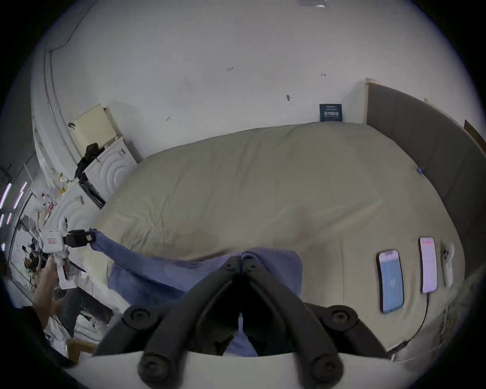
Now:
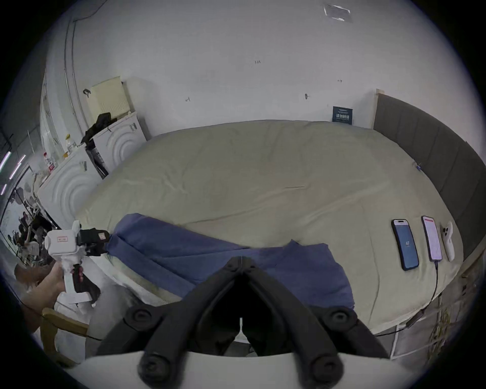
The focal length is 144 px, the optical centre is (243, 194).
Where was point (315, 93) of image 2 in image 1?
[297, 93]
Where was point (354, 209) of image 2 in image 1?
[330, 247]
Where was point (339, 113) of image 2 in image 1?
[326, 111]
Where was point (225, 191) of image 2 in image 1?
[197, 232]
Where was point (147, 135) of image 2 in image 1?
[137, 157]
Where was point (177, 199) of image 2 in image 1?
[157, 240]
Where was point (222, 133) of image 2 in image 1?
[203, 153]
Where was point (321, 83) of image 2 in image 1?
[302, 81]
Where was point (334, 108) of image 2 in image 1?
[321, 106]
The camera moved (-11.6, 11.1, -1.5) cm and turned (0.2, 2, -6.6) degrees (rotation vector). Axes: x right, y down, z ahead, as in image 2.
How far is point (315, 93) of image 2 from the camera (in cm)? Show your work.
Same point in image 1: (297, 93)
Lens distortion: too large to triangulate
Depth ≈ 81.1 cm
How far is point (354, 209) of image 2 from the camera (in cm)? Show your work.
Same point in image 1: (330, 247)
Lens distortion: too large to triangulate
Depth ≈ 30.9 cm
